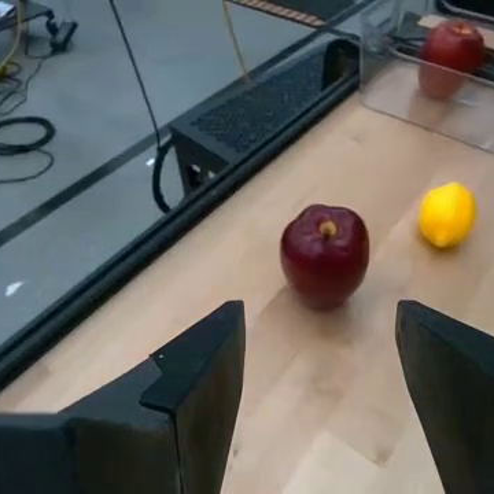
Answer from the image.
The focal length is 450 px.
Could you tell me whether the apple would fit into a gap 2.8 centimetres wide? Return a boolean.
false

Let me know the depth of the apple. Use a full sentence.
From the viewpoint of this photo, the apple is 32.2 centimetres away.

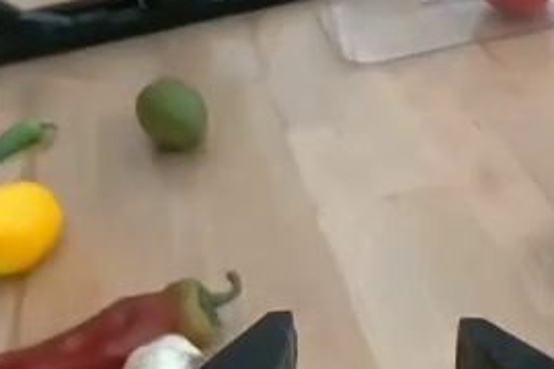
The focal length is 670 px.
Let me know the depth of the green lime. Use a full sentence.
From the viewpoint of this photo, the green lime is 47.5 centimetres away.

